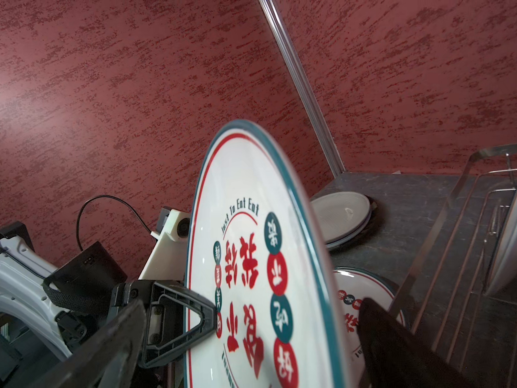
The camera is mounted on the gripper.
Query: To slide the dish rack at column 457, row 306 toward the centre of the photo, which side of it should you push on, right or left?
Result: right
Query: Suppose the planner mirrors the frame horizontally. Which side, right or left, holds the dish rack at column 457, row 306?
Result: left
